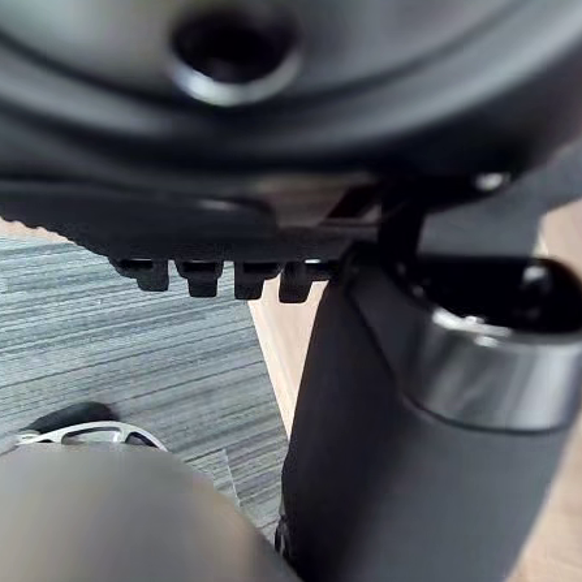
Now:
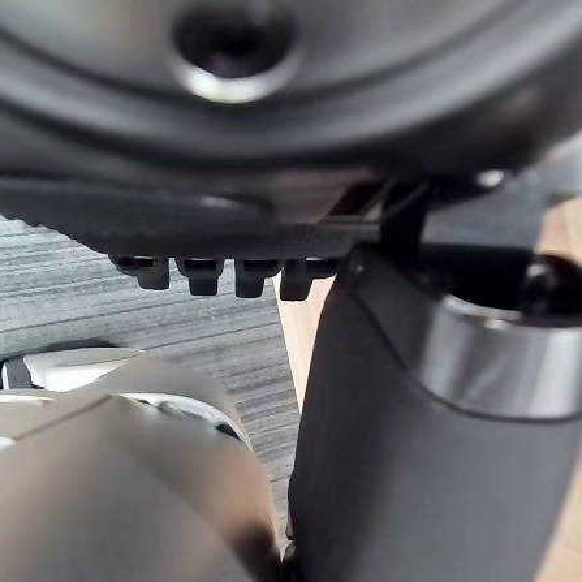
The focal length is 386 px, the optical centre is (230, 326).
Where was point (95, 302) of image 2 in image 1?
[83, 354]
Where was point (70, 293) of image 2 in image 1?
[58, 347]
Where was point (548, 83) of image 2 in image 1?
on the gripper
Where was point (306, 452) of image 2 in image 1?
on the gripper
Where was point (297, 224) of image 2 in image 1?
on the gripper
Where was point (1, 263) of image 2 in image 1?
out of view
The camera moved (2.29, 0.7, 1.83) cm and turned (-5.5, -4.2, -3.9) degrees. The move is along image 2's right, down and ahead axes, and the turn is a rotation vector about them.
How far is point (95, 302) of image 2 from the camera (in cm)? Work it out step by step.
In image 1: (83, 354)
Lens distortion: small
Corrected for the turn = (83, 354) rotated by (5.5, 4.2, 3.9) degrees = (114, 308)
Shift in x = 114 - 95 = 19 px
Pixels from centre = 114 - 230 = -116 px
Depth = (focal length * move right - pixels from centre * move ahead) / shift = (386 * 2.29 - (-116) * 1.83) / 19 = (883.94 - (-212.28)) / 19 = 1096.22 / 19 = 57.7 cm
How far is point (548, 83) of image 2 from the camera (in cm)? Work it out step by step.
In image 1: it moves with the camera, so can't triangulate
Depth ≈ 3.5 cm
